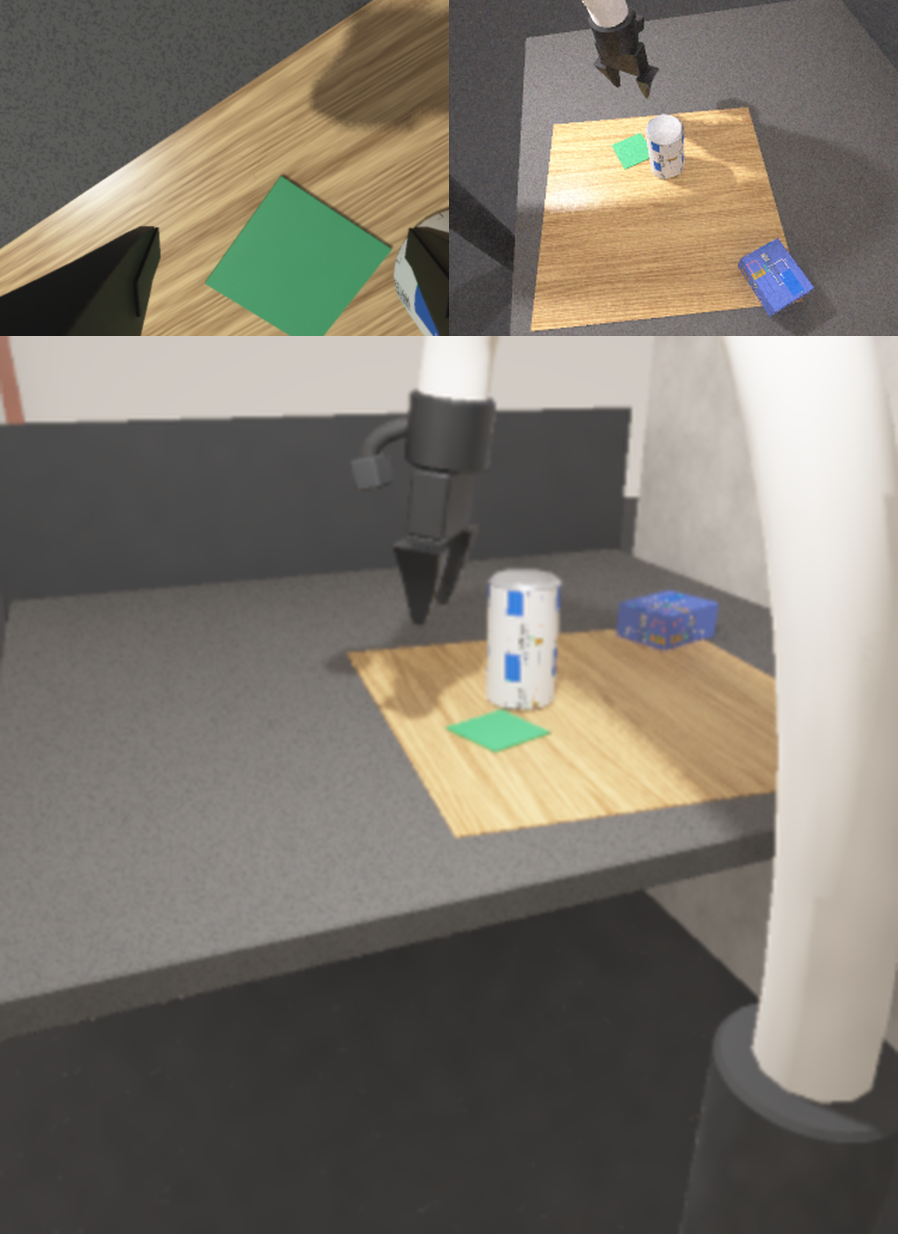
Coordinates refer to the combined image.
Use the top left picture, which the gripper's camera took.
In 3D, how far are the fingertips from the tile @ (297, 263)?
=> 122 mm
